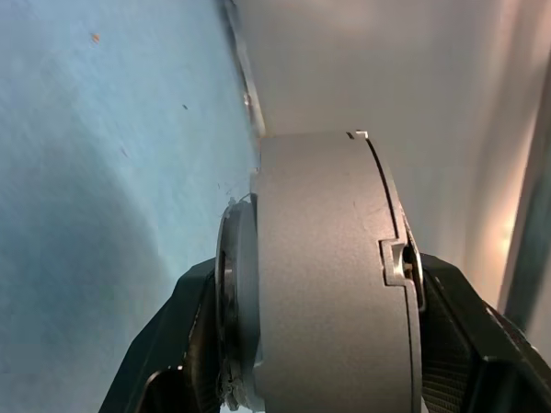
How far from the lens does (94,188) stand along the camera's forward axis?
151 millimetres

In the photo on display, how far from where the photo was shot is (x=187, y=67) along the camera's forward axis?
0.983ft

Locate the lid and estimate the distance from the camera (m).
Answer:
[232,295], 0.077 m

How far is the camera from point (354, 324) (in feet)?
0.211

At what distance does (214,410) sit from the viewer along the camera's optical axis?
0.075 meters

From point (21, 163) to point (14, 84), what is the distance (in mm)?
26

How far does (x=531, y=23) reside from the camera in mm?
413

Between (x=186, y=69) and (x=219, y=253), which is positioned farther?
(x=186, y=69)

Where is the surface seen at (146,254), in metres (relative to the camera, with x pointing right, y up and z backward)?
(-0.068, -0.025, -0.191)

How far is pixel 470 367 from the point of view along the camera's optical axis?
61mm

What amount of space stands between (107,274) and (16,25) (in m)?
0.096

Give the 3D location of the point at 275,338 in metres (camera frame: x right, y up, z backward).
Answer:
(0.000, -0.024, -0.064)

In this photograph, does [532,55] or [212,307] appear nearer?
[212,307]

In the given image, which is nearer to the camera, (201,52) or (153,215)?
(153,215)

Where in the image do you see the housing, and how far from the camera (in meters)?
[336,285], 0.066 meters

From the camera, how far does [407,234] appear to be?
0.246 feet

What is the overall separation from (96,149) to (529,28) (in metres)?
0.487

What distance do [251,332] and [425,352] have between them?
0.037 meters

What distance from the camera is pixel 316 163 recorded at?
8.3 centimetres
